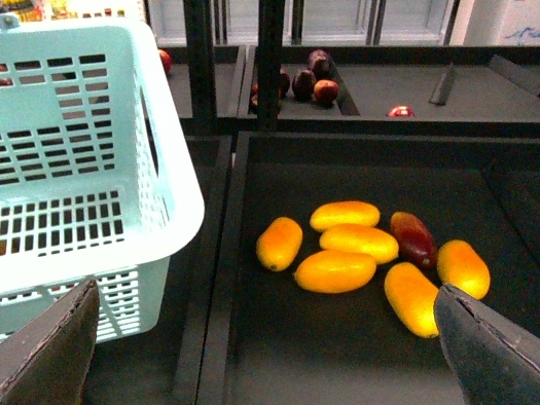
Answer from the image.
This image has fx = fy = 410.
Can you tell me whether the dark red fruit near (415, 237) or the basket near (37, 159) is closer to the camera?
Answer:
basket
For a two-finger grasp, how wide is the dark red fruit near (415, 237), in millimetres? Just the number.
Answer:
52
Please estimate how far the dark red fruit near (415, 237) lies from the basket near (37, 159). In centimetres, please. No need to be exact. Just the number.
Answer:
55
